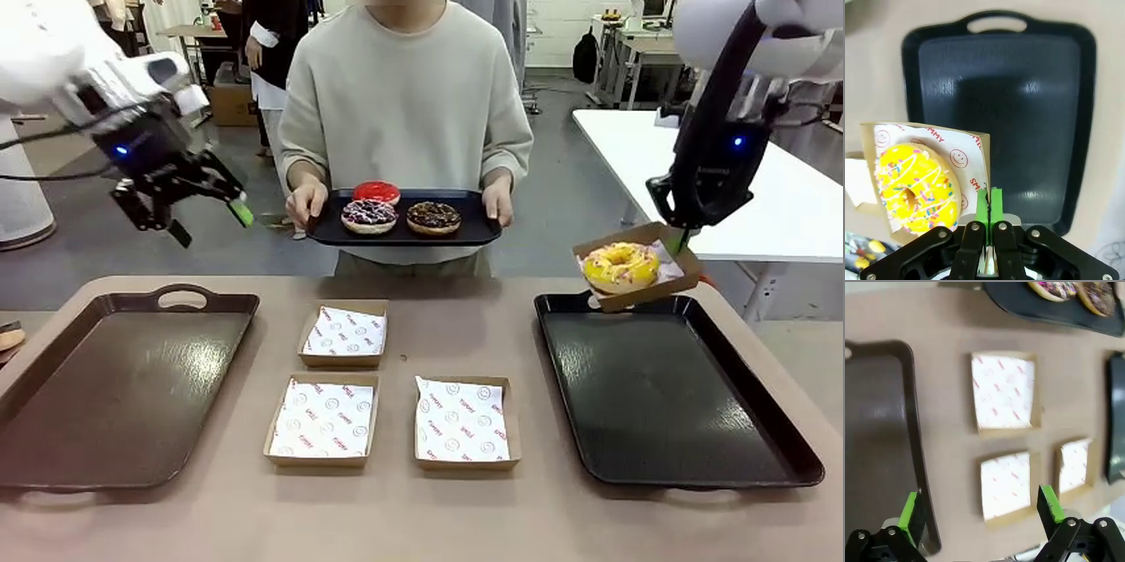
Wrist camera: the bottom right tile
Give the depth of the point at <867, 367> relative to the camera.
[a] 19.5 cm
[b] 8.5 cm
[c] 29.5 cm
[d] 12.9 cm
c
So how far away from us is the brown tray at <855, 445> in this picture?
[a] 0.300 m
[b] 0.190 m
a
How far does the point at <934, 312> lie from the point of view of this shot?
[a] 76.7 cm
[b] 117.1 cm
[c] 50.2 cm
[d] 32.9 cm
d
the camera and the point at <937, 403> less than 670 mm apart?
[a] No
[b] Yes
b
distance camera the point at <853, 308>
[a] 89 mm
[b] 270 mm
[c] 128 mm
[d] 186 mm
b
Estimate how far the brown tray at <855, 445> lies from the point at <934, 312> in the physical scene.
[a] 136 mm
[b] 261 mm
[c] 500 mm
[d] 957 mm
b
